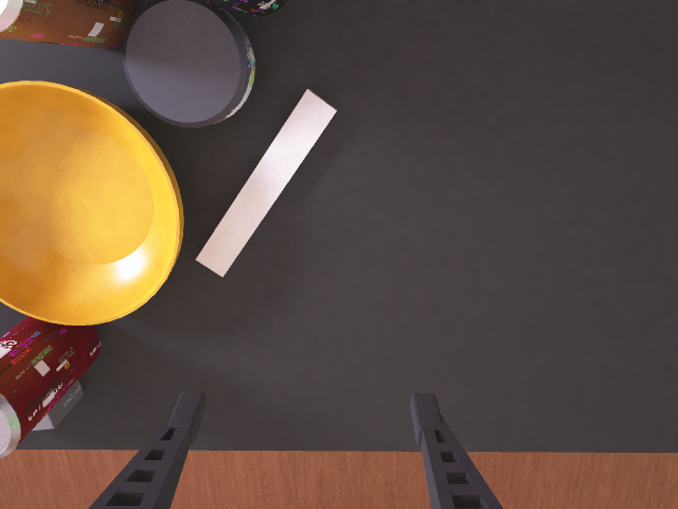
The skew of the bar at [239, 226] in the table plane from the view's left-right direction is 55 deg.
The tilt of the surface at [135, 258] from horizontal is 27 deg.
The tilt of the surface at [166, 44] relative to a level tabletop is 0 deg.
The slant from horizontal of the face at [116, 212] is 0 deg.
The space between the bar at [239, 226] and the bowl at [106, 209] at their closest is 1.9 cm.
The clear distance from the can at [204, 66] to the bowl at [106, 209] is 1.1 cm.
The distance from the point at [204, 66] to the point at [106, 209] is 15.0 cm.
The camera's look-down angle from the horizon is 70 deg.
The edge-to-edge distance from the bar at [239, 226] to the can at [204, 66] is 3.3 cm.
